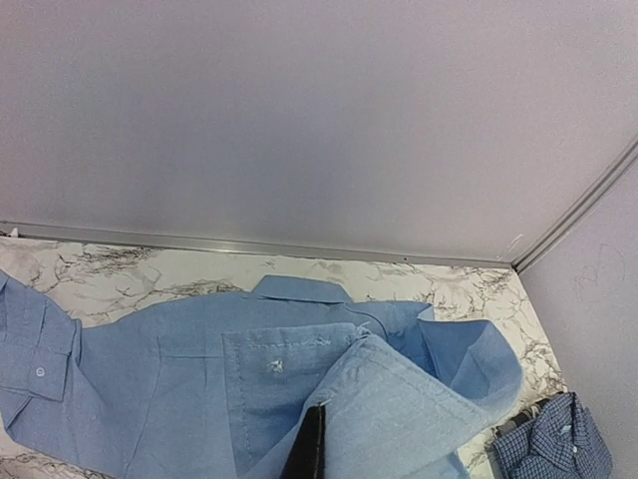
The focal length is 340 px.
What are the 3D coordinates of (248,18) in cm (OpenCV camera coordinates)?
(-7.5, -22.4, 27.3)

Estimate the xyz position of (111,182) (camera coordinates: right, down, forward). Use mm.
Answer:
(-292, -87, 390)

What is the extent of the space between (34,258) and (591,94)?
0.907 m

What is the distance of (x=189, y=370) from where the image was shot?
36.1cm

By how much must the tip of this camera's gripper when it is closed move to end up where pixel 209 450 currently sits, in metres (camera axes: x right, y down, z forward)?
(-0.130, 0.176, 0.222)

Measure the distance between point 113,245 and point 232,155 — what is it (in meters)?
0.233

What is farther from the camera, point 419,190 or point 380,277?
point 380,277

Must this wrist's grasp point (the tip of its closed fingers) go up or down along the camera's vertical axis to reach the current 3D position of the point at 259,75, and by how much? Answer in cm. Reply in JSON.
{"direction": "up", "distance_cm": 23.7}

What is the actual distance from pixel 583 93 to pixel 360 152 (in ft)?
1.282

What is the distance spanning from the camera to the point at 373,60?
1.096ft

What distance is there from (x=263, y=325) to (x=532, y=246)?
2.328 feet

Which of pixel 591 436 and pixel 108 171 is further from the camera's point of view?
pixel 591 436

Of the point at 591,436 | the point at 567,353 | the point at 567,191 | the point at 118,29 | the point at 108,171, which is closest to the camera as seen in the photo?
the point at 118,29

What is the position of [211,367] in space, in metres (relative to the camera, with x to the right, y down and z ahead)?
(-0.136, 0.145, 0.369)

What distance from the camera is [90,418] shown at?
11.20 inches

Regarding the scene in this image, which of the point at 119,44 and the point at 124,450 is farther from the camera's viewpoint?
the point at 124,450

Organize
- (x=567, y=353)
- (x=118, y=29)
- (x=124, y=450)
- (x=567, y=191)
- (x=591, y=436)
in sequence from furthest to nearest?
(x=567, y=353)
(x=567, y=191)
(x=591, y=436)
(x=124, y=450)
(x=118, y=29)

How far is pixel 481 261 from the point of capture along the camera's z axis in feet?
2.414

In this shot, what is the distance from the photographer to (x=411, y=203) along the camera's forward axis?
54.1 cm

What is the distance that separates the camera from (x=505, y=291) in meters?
0.698

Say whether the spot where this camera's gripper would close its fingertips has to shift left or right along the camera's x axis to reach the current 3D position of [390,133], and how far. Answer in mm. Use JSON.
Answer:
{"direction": "right", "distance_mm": 85}

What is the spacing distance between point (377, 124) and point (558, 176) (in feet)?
1.392

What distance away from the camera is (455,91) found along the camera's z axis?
0.380 metres

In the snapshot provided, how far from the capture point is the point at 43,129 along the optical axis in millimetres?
298

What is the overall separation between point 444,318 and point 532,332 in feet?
0.882

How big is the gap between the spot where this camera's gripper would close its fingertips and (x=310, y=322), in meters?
0.364

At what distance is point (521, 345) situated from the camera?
0.606 metres
